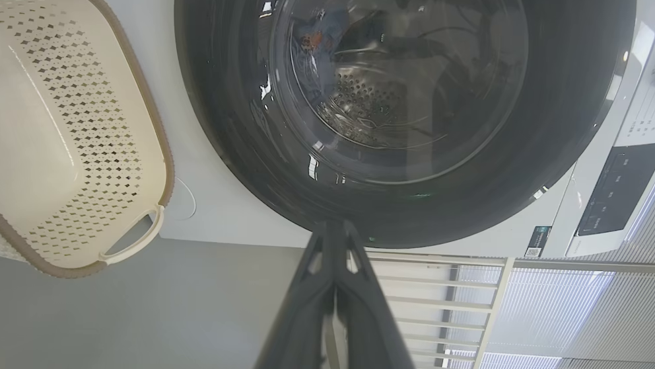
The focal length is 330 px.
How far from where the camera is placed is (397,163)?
0.444 m

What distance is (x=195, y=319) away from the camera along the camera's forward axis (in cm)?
75.8

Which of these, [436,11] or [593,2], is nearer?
[593,2]

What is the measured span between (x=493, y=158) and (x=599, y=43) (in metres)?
0.155

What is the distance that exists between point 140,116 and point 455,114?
0.420 meters

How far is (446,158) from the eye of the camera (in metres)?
0.416

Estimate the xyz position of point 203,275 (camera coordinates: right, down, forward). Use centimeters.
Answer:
(-29.6, 21.7, 78.7)

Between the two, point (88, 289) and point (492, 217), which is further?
point (88, 289)

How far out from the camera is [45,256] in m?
0.361

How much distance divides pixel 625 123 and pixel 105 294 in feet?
2.484

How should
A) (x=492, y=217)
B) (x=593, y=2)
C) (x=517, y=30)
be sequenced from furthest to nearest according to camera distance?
1. (x=492, y=217)
2. (x=517, y=30)
3. (x=593, y=2)

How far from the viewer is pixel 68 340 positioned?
0.460 m

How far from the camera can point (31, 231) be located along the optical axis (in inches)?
15.77

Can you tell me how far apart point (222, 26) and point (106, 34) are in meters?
0.154

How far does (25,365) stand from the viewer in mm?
401

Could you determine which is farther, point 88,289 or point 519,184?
point 88,289

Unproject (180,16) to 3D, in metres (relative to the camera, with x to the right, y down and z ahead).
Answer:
(-0.156, -0.178, 0.338)

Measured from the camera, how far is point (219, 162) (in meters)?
0.487

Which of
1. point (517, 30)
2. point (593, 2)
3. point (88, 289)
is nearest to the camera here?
point (593, 2)

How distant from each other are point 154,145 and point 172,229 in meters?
0.189

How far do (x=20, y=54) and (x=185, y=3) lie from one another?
0.239m

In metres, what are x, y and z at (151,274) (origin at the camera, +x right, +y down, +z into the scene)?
(-0.329, 0.169, 0.618)

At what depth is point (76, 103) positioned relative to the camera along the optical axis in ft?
1.427
